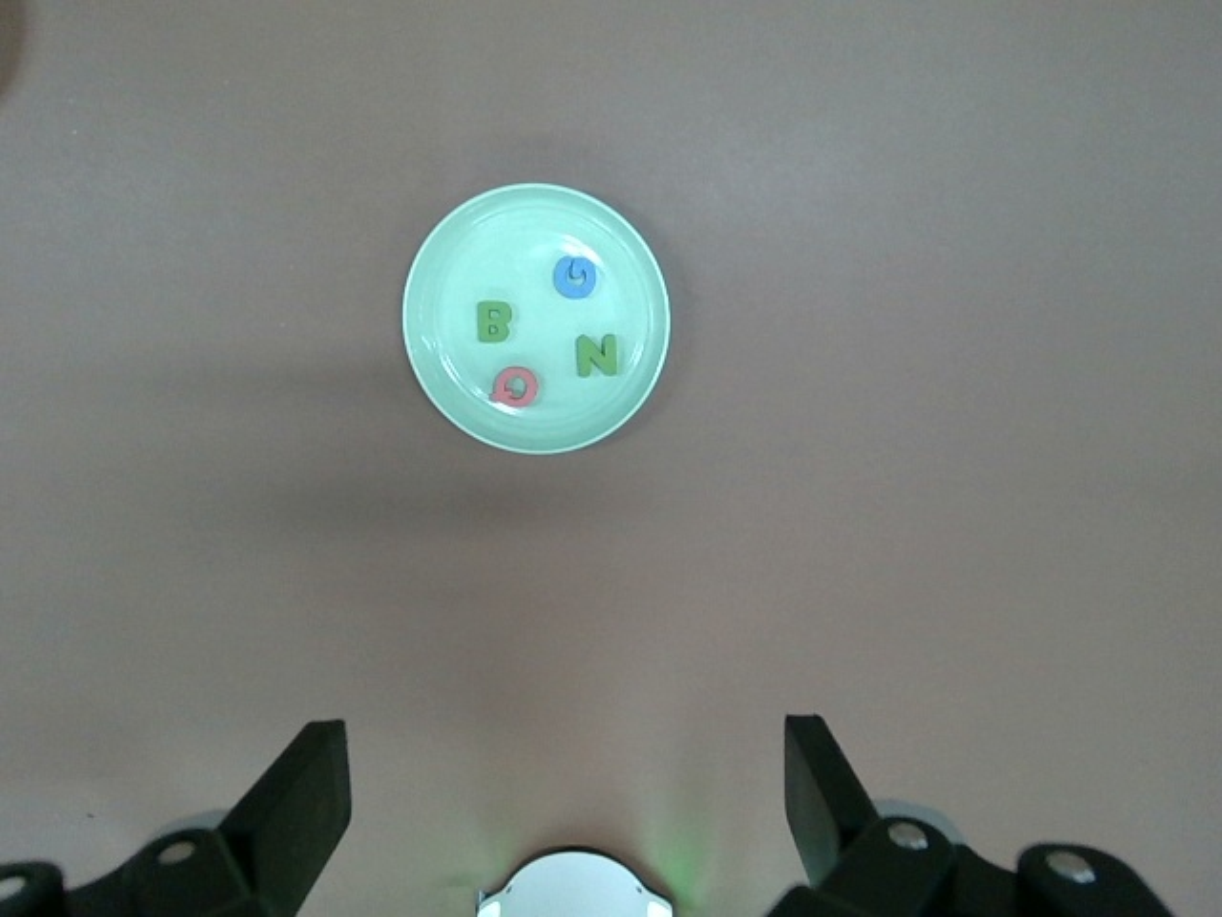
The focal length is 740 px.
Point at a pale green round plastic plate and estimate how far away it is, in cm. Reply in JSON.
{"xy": [537, 281], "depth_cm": 56.2}
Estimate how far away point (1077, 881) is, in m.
0.091
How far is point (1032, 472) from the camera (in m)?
0.606
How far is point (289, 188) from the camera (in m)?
0.546
